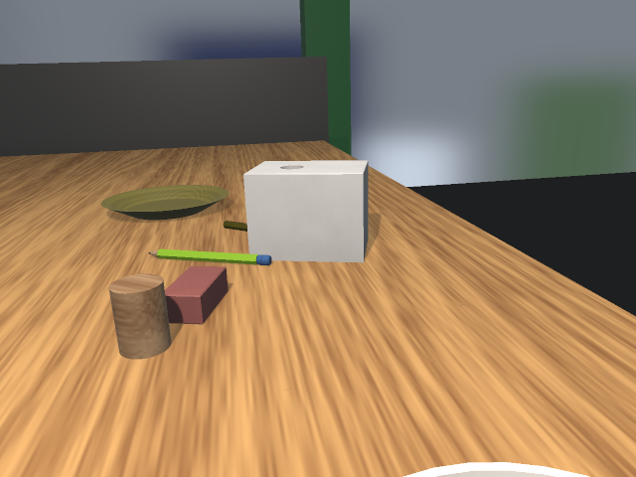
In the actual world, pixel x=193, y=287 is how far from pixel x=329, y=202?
13 cm
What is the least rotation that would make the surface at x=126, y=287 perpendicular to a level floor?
90 deg
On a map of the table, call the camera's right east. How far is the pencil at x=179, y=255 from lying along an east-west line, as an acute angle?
15 deg
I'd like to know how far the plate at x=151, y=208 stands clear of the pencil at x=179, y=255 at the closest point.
10 cm
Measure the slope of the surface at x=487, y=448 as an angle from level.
0 deg
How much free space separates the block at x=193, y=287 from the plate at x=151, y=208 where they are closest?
18 cm
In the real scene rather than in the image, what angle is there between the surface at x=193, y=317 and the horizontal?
90 deg
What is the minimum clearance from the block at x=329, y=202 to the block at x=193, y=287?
6 cm
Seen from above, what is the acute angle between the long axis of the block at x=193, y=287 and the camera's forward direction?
8 deg
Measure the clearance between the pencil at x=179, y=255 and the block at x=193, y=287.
5 cm
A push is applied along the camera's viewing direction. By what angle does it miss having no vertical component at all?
17 deg
